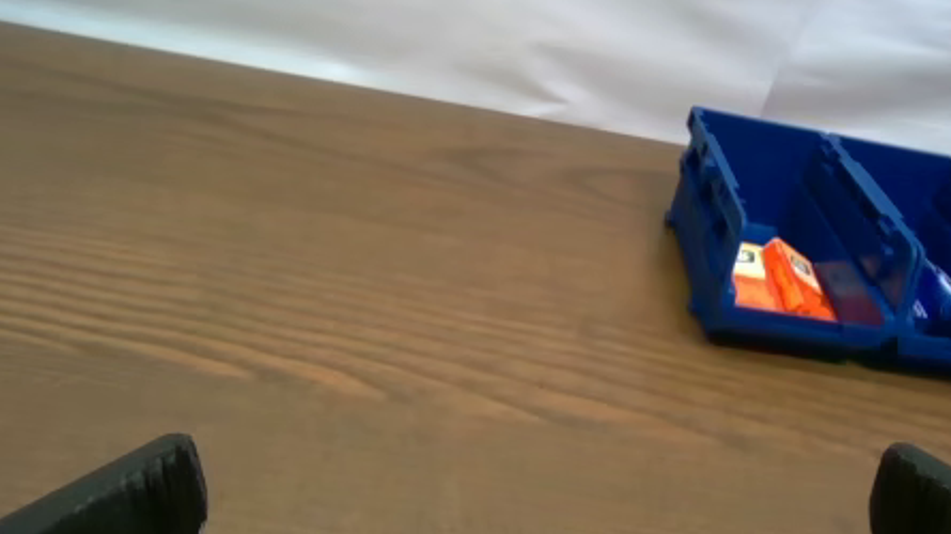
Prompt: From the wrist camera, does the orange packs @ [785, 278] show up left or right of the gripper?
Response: Right.

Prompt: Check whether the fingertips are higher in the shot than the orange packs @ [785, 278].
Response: No.

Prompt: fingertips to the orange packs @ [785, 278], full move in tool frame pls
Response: 5.3 inches to the right, 5.3 inches down, 11.4 inches forward.

